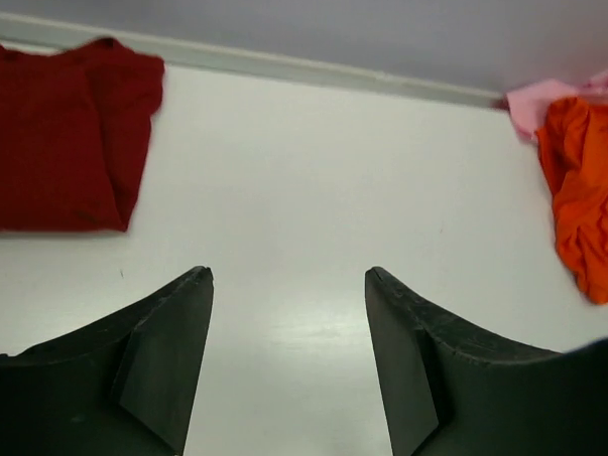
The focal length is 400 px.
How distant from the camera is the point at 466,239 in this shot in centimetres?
49.7

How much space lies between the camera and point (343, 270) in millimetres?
435

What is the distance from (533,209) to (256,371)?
0.437m

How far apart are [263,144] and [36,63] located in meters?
0.233

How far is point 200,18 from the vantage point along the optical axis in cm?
44.6

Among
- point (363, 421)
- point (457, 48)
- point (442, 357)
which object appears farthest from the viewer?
point (457, 48)

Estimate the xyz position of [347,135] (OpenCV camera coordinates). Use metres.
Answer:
(0.054, -0.116, 0.492)

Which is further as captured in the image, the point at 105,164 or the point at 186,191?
the point at 186,191

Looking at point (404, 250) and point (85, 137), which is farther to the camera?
point (404, 250)

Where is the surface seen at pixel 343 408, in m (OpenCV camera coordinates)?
(0.039, 0.180, 0.391)

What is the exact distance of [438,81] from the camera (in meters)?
0.572

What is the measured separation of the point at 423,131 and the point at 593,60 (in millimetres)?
267

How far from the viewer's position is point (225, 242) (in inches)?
16.00

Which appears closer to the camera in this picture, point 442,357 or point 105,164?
point 442,357

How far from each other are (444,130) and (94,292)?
469mm

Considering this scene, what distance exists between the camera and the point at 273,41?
484 mm

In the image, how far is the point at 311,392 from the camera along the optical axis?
386mm

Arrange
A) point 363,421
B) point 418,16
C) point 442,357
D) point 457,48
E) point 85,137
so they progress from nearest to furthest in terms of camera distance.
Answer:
point 442,357, point 85,137, point 363,421, point 418,16, point 457,48

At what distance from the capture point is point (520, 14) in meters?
0.464

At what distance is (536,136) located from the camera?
0.582 meters

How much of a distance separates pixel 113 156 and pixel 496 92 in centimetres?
54.8

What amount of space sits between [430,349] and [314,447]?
34.9 centimetres

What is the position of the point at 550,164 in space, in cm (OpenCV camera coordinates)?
(36.1, -9.3, 57.2)
